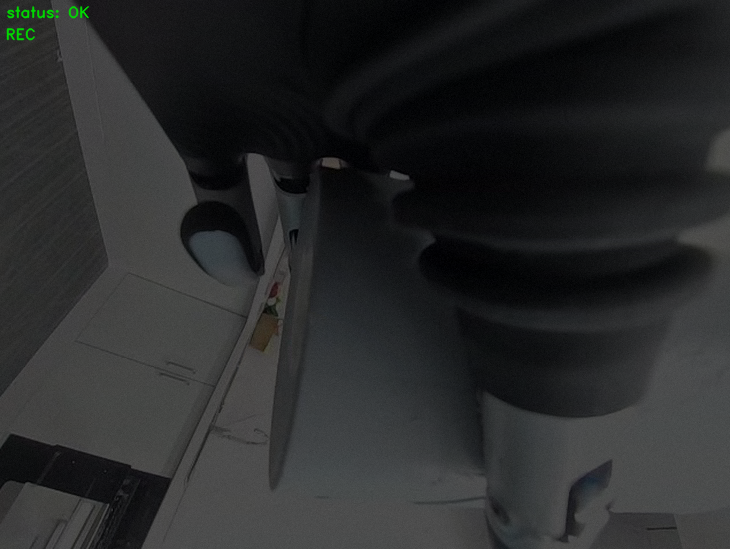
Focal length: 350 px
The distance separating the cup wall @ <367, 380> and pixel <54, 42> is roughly 1.494 m.
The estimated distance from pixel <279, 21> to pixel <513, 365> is 0.071 m.
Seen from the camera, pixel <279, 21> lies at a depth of 0.057 m.
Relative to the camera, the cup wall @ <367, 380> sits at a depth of 0.078 m.
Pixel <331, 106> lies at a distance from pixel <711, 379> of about 0.109 m.
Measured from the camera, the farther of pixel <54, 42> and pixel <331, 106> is pixel <54, 42>.
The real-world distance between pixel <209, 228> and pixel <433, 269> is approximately 0.069 m.
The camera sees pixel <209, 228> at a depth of 0.102 m.
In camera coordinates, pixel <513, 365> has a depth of 0.064 m.
